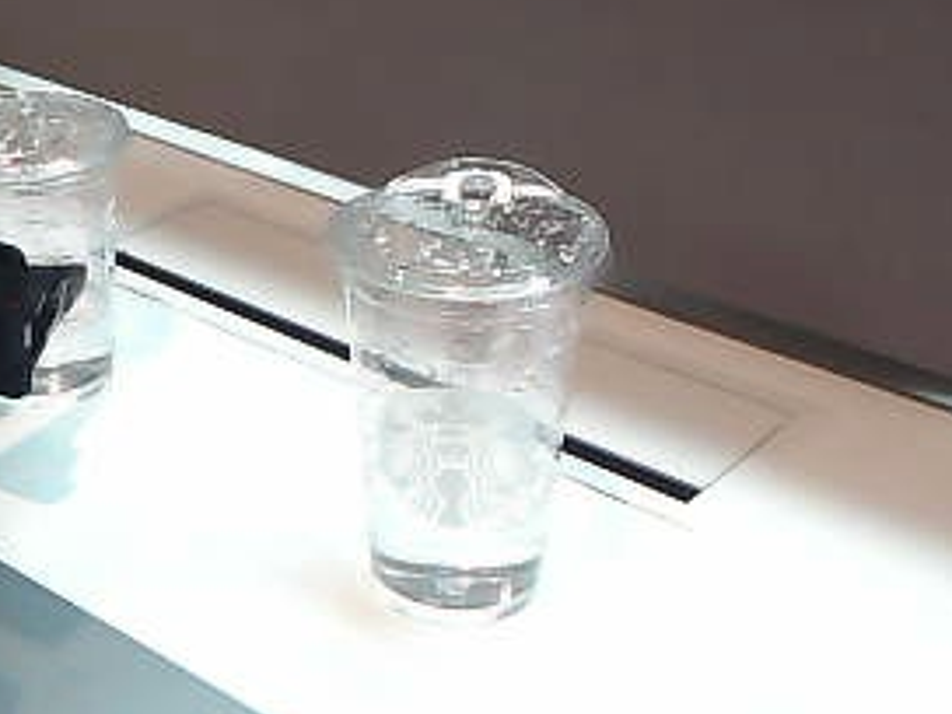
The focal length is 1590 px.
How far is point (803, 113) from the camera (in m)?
0.686
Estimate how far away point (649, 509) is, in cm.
64.5
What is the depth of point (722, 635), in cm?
57.5
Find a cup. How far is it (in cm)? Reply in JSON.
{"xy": [467, 260], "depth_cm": 51.7}
